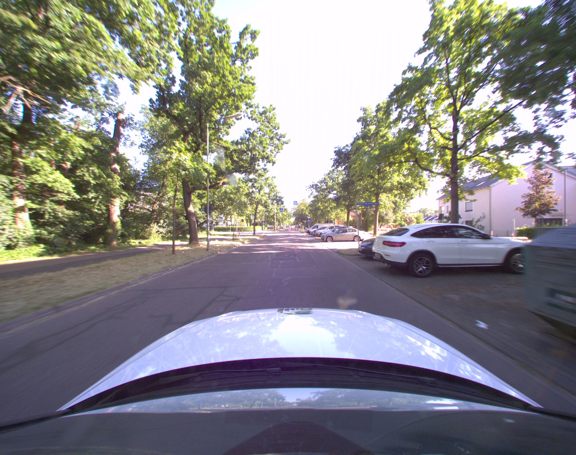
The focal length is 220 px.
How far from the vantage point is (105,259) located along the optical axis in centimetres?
1009

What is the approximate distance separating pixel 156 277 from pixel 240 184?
28267 mm

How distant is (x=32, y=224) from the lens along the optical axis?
10548mm

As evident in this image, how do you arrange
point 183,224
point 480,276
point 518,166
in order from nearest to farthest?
point 480,276 → point 518,166 → point 183,224

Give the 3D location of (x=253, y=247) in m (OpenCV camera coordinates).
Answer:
(-2.92, 1.62, 16.50)

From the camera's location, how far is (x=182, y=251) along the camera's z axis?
12.5 m

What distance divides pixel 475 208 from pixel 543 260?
125 ft

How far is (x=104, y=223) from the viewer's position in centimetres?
1689

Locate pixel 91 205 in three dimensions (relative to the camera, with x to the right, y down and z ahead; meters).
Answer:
(-13.65, -1.41, 14.69)

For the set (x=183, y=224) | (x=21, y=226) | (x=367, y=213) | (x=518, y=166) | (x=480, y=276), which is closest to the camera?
(x=480, y=276)

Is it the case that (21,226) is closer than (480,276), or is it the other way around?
(480,276)

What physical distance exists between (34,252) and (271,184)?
2738 cm

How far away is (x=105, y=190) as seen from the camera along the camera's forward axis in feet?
46.0

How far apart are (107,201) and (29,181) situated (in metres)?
3.28

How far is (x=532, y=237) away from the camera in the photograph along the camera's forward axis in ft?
10.4

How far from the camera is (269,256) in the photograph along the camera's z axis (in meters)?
11.4

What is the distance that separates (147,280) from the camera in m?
6.81

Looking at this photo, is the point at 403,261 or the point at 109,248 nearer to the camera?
the point at 403,261

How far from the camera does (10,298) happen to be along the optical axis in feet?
14.8

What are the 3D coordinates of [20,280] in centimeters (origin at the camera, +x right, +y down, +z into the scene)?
(-738, 147, 587)

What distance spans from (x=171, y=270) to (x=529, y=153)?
57.5ft

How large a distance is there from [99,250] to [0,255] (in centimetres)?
412

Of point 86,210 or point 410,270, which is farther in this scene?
point 86,210
